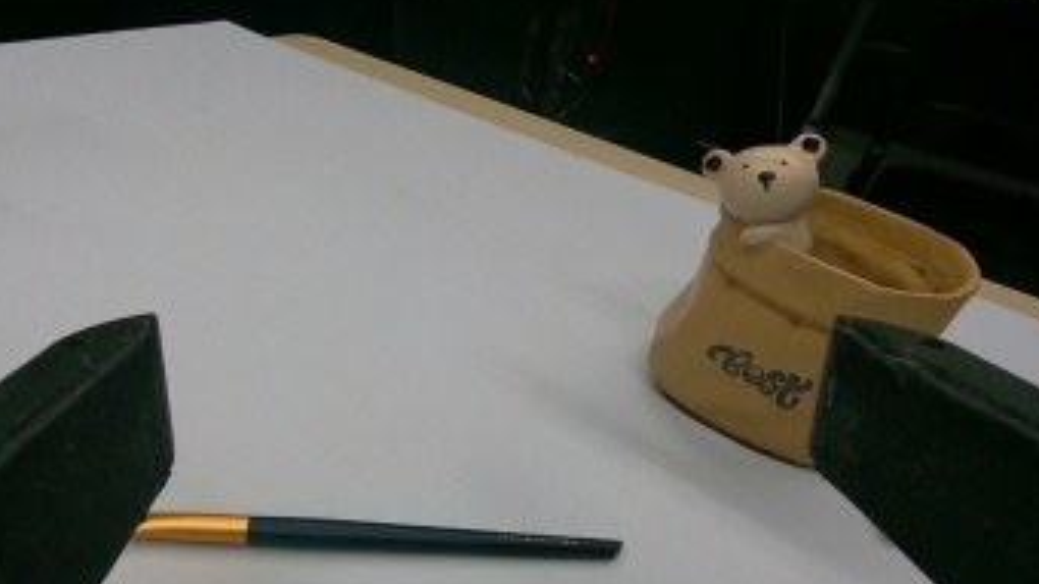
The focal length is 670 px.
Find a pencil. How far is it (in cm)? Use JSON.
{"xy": [288, 533], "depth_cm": 18.5}
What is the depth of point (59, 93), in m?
0.45
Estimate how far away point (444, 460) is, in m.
0.22
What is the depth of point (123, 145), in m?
0.39
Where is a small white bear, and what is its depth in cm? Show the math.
Location: (768, 175)
Opposite edges: (756, 244), (766, 147)
Span in the image = sqrt((766 - 756)^2 + (244 - 147)^2) = 98 px
Actual span ≈ 3.0 cm
Distance = focal length * actual span / span in the image = 670 * 3.0 / 98 = 20.5 cm
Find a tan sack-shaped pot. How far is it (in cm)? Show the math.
Location: (741, 334)
Opposite edges: (734, 436), (877, 208)
Span in the image = sqrt((877 - 734)^2 + (436 - 208)^2) = 269 px
Actual span ≈ 9.7 cm
Distance = focal length * actual span / span in the image = 670 * 9.7 / 269 = 24.2 cm
